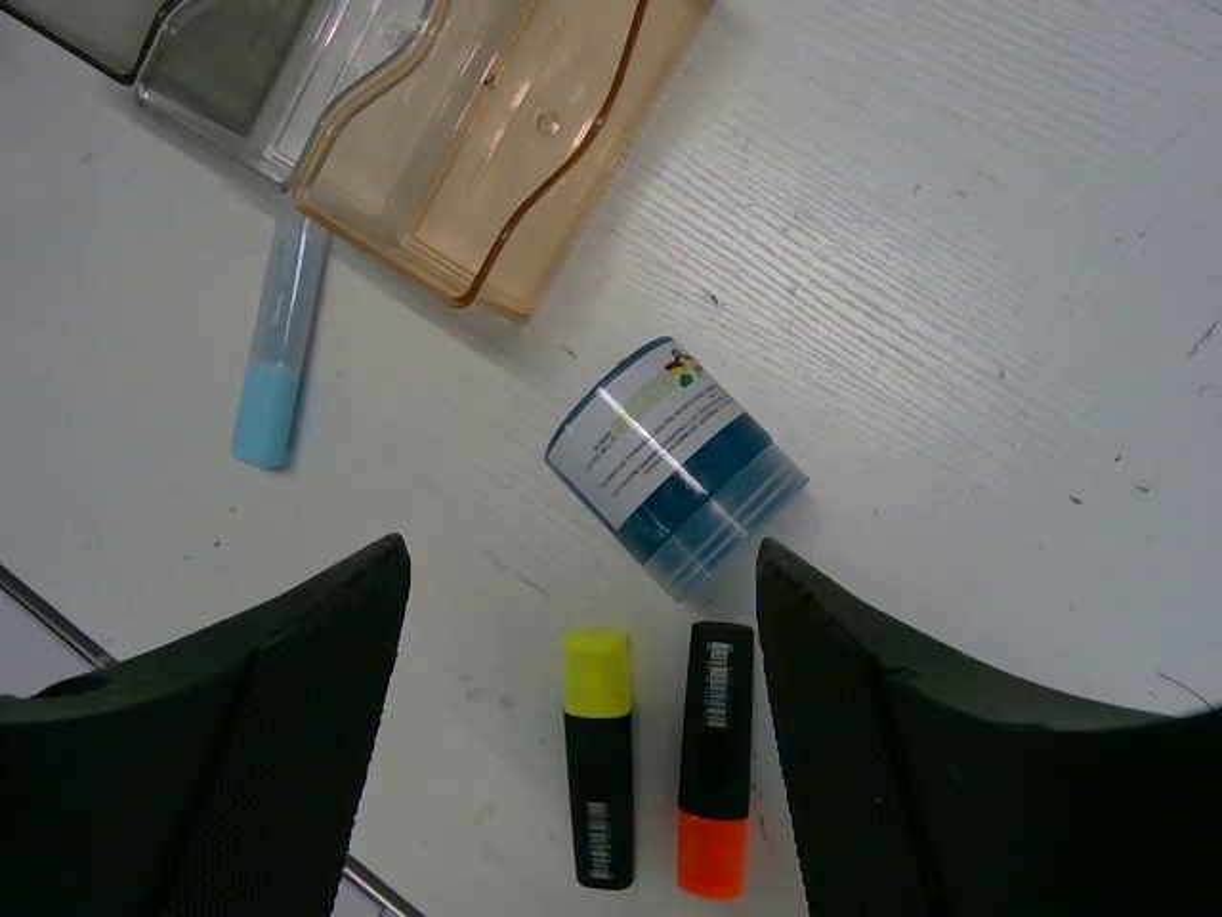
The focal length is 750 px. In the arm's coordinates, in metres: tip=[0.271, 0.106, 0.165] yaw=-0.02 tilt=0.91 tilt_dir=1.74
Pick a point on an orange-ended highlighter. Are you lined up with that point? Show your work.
Orange-ended highlighter: pixel (715, 772)
Where the gripper would land if lowered straight down: (658, 522)
Gap right in the picture ≈ 0.015 m
Gap up in the picture ≈ -0.099 m
Picture right, in the arm's axes = (cos(yaw), sin(yaw)) = (cos(-0.02), sin(-0.02)) = (1.000, -0.020)
Picture up, in the arm's axes = (-sin(yaw), cos(yaw)) = (0.020, 1.000)
Move = gap right × picture right + gap up × picture up = 0.015 × (1.000, -0.020) + (-0.099) × (0.020, 1.000) = (0.013, -0.099) m
New position = tip + move = (0.271, 0.106) + (0.013, -0.099) = (0.284, 0.007) m
Length of the move = √(0.013² + (-0.099)²) = 0.100 m
Lined up (within 0.02 m)? 0.100 ≥ 0.02, so no
